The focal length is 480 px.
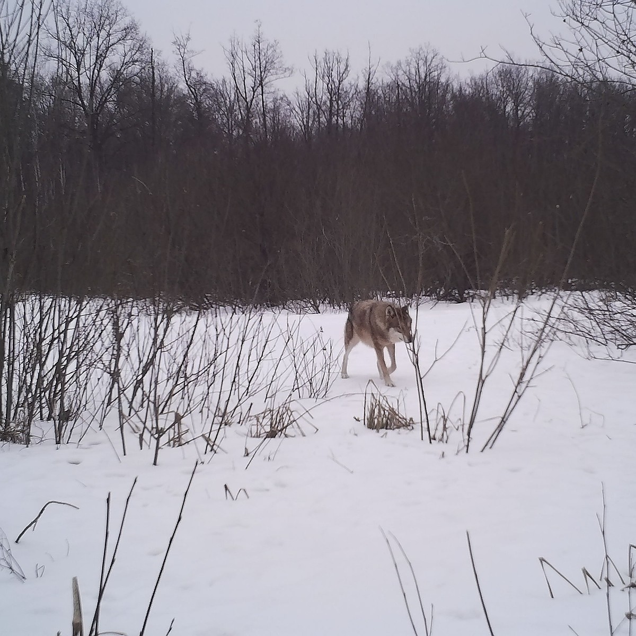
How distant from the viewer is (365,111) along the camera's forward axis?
82.3 ft

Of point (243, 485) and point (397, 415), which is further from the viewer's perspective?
point (397, 415)

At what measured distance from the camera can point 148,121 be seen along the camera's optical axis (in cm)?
2355

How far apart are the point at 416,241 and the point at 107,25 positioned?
1118 centimetres

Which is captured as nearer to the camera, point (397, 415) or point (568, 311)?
point (397, 415)

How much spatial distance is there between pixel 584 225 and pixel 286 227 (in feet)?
36.6

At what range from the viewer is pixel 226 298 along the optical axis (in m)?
16.8

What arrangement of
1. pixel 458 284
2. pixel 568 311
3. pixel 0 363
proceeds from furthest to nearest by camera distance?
pixel 458 284, pixel 568 311, pixel 0 363

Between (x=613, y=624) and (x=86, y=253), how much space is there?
4970 mm

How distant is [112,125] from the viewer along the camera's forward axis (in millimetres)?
18641

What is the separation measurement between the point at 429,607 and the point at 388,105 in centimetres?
2621

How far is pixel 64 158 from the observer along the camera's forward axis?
5.07 m

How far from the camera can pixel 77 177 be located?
5.03m

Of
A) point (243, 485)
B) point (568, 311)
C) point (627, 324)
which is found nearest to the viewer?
point (243, 485)

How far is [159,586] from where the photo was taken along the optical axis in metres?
2.21

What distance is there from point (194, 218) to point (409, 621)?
1586 centimetres

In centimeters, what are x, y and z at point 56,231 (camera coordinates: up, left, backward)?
(85, 257, -476)

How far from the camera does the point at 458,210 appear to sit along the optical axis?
17.1m

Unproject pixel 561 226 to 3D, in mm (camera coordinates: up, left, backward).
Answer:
(2340, -6198, -12336)

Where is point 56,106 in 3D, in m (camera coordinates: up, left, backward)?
(2.09, 2.57, -4.77)

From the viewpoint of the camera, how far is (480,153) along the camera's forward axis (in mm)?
19203

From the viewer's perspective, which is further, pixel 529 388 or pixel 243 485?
pixel 529 388

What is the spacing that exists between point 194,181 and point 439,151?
30.7 ft
